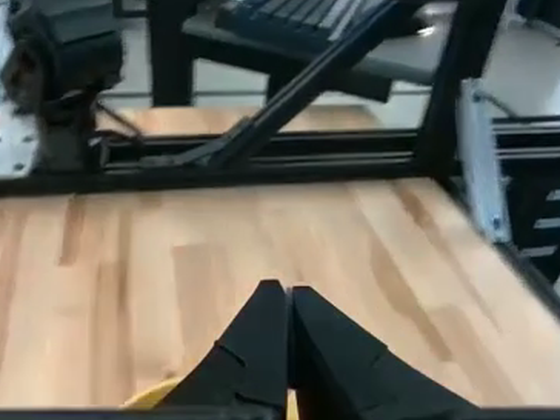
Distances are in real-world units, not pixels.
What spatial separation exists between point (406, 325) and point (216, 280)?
14.1cm

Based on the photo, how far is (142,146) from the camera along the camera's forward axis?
18.70 inches

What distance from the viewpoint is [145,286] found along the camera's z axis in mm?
358

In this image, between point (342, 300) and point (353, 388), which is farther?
point (342, 300)

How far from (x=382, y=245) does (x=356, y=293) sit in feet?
0.222

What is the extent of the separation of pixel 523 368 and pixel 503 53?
393.4 centimetres

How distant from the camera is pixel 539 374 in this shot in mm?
338

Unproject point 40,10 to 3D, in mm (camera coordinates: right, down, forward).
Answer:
(-174, -145, 349)

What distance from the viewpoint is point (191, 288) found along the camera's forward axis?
0.364 meters

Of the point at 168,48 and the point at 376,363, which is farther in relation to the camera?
the point at 168,48

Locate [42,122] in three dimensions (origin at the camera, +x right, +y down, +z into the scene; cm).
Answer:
(-20.1, -7.4, 40.7)

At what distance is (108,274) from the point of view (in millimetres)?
364

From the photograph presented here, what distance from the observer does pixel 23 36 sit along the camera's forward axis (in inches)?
14.12

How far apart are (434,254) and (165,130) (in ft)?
0.986

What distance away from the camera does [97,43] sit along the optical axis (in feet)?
1.253

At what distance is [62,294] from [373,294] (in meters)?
0.228

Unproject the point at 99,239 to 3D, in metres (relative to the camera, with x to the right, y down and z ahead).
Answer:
(-0.147, 0.024, 0.395)

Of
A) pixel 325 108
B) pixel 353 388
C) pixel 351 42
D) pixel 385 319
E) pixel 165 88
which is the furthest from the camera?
pixel 165 88

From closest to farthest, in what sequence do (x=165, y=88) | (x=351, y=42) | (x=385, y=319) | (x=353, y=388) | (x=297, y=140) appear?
(x=353, y=388) < (x=385, y=319) < (x=351, y=42) < (x=297, y=140) < (x=165, y=88)

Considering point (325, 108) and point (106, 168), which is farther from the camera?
point (325, 108)

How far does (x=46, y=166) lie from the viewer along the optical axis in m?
0.429

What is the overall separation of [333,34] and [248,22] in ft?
0.355

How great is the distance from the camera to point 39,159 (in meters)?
0.431
